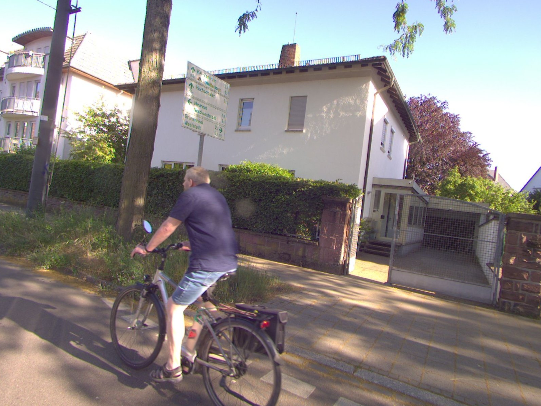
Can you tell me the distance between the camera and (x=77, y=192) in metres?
13.4

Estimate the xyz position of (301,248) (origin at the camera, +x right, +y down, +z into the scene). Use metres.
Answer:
(0.77, 1.10, 8.30)

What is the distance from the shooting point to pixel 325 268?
26.0ft

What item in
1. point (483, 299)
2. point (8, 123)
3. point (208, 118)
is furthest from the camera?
point (8, 123)

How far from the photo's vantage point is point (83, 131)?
79.6ft

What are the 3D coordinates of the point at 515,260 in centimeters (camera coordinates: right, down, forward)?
(459, 103, 604)

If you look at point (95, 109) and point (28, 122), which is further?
point (28, 122)

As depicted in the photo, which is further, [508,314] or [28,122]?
[28,122]

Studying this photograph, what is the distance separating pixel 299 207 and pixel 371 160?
6.94 metres

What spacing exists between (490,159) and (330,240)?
4595cm

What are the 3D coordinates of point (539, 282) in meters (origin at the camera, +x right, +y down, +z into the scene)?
(4.91, 1.40, 5.85)

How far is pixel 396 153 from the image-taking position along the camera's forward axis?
18.5m

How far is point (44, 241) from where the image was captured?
256 inches

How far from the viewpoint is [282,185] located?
8739 millimetres

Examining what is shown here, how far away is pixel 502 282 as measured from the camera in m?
6.14

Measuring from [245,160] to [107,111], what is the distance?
12.4 metres

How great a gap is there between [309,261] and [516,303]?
4.24m

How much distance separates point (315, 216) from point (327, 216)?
1.61 metres

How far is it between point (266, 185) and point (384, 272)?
400 centimetres

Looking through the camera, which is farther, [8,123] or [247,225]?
[8,123]

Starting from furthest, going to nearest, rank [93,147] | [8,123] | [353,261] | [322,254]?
[8,123] > [93,147] > [353,261] > [322,254]

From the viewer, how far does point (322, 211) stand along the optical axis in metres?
8.14

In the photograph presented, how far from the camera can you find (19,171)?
15.5 metres
